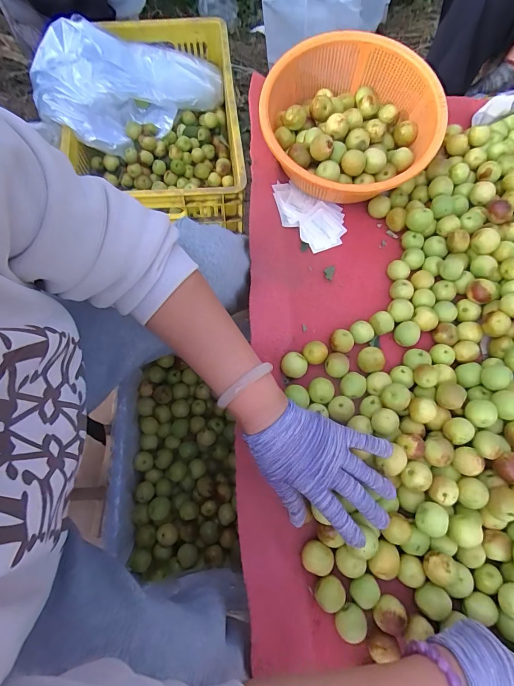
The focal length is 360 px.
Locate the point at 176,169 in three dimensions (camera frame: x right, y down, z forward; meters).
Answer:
(-0.187, -0.402, 0.835)

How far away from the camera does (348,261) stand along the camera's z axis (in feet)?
1.84

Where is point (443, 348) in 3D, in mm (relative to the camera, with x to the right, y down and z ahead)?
(252, 8, 487)

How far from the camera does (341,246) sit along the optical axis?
571mm

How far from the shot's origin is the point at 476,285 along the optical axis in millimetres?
495

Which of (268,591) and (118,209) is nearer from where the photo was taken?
(118,209)

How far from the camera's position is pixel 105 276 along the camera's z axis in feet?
1.14

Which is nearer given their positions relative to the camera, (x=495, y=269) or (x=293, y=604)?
(x=293, y=604)

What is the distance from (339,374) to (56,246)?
35.3 centimetres

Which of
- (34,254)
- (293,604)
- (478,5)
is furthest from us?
(478,5)

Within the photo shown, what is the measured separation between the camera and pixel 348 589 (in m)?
0.40

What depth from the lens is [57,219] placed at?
0.879ft

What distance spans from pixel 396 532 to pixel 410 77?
0.65m

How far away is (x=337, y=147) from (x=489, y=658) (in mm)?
599

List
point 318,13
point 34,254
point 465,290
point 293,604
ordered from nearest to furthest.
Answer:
point 34,254 < point 293,604 < point 465,290 < point 318,13

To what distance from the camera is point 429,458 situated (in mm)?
412

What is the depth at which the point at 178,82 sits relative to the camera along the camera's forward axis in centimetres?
86.6

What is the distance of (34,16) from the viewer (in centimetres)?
107.9

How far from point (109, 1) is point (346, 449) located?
147.5 centimetres

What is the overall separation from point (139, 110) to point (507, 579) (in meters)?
1.06

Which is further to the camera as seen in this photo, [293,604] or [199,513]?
[199,513]

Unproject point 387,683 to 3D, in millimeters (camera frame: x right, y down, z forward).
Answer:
(101, 263, 277)

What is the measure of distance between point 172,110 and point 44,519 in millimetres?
901
